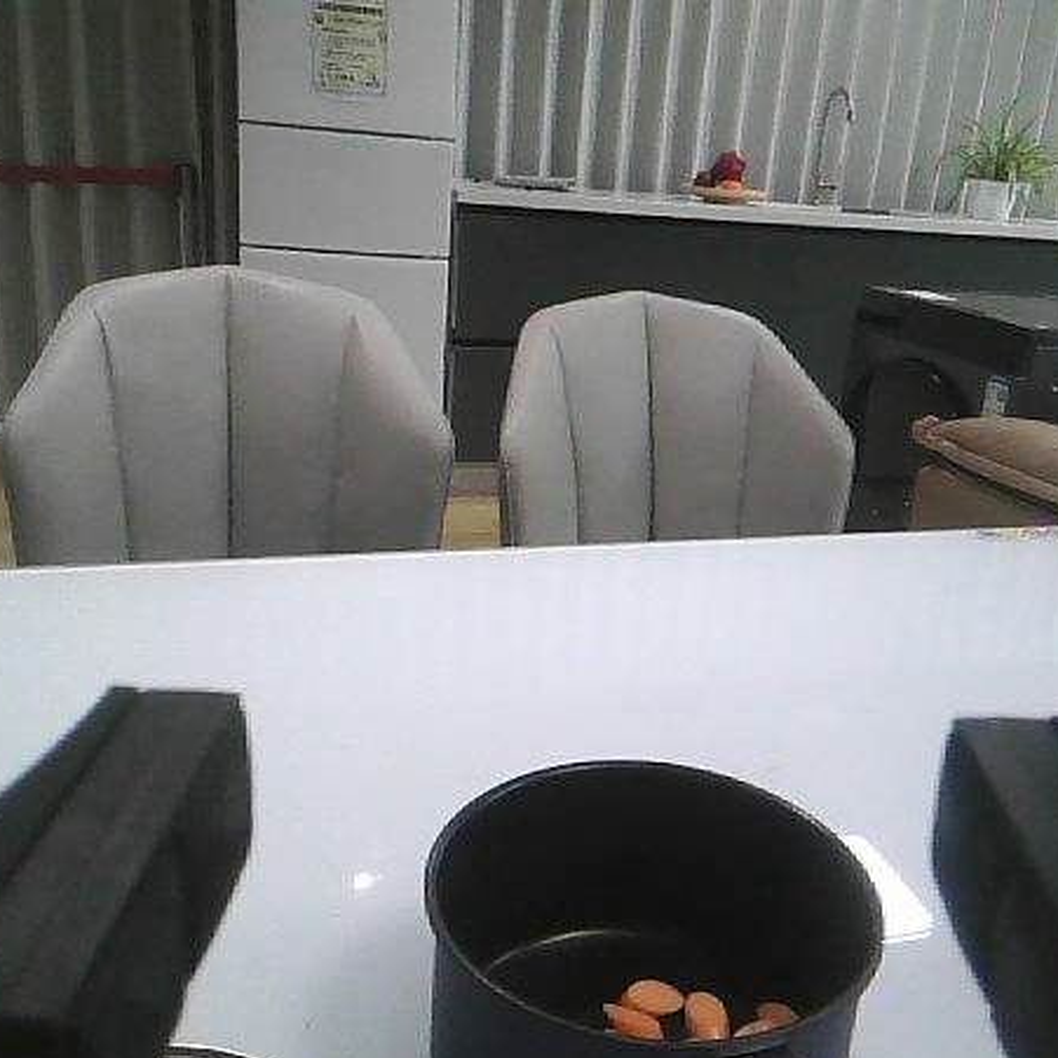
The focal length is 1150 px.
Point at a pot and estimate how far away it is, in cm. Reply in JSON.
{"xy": [589, 878], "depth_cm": 51.4}
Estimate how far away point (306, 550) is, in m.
1.408
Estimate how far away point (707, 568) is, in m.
1.002
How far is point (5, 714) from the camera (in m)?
0.678
